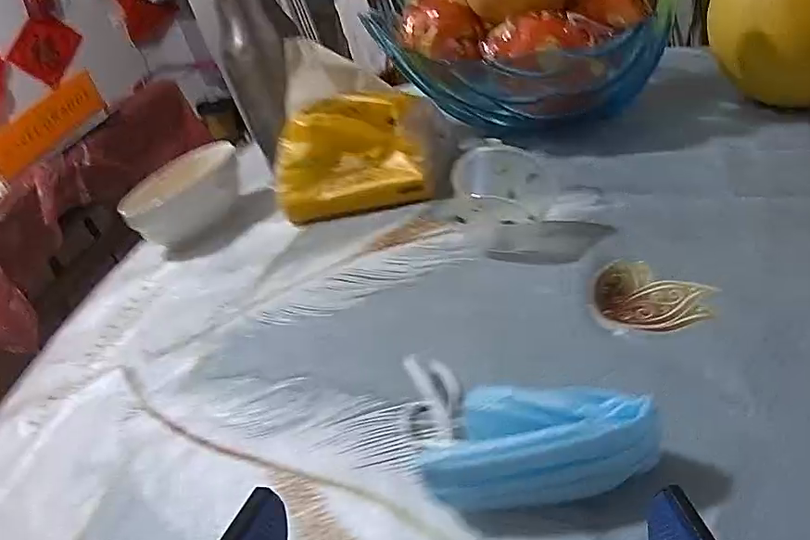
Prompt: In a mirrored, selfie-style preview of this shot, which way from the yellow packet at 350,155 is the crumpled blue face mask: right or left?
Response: left

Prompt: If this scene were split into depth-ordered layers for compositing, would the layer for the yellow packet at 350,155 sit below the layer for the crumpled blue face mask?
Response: yes

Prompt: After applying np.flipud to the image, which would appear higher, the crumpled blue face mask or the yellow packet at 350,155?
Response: the crumpled blue face mask

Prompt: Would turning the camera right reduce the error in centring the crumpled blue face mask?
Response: yes

